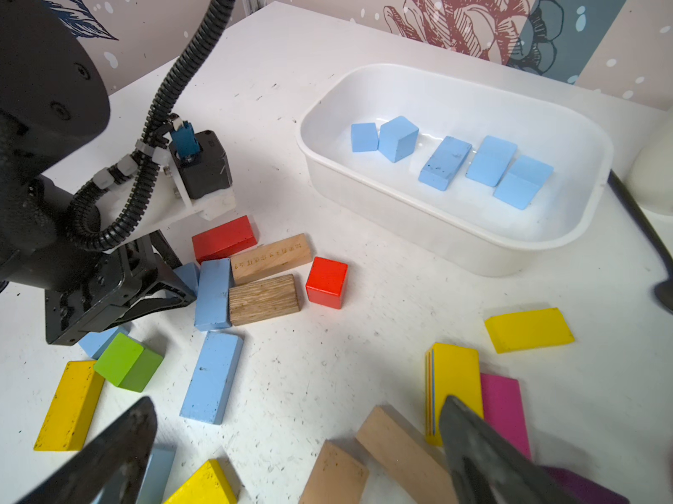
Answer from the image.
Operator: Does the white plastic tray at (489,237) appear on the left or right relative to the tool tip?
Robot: The side of the gripper that the white plastic tray at (489,237) is on is the right.
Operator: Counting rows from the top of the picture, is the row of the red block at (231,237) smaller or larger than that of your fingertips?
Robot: The row number is smaller for the red block at (231,237).
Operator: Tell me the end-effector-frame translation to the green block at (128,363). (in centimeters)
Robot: The hand-frame displacement from the fingertips to the green block at (128,363) is 13.1 centimeters left, 8.2 centimeters down and 9.4 centimeters forward.
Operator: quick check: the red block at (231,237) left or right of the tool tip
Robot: With respect to the fingers, the red block at (231,237) is located on the left.
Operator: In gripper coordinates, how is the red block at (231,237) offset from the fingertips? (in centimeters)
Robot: In the end effector's own frame, reaching the red block at (231,237) takes a move of 6.9 centimeters left, 2.9 centimeters down and 19.7 centimeters forward.
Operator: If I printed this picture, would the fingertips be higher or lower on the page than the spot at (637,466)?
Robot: The fingertips are higher in the picture.
